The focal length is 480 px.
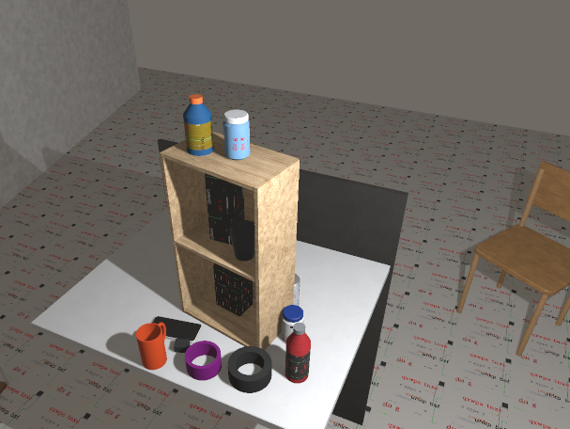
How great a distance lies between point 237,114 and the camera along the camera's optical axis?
1.11 m

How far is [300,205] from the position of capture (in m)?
1.70

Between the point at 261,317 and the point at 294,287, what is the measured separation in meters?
0.19

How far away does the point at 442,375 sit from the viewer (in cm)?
243.7

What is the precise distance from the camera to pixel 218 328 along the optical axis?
1.40 meters

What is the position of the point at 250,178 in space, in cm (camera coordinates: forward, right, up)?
(107.8, -7.8, 8.0)

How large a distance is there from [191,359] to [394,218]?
771 millimetres

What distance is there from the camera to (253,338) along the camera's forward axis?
1372mm

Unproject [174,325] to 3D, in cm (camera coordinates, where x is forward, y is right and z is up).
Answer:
(140.6, -32.7, -32.8)

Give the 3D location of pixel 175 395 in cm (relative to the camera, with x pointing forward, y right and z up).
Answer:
(229.3, -53.2, -87.4)

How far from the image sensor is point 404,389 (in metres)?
2.36

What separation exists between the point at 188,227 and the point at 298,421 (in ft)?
1.93

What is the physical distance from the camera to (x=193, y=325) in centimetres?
140.8

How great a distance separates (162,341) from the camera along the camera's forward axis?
126.4 cm

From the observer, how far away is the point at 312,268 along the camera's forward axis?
165.4 cm

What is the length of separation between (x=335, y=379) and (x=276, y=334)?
21.4cm

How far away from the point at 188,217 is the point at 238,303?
295 millimetres

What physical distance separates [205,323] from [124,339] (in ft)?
0.77
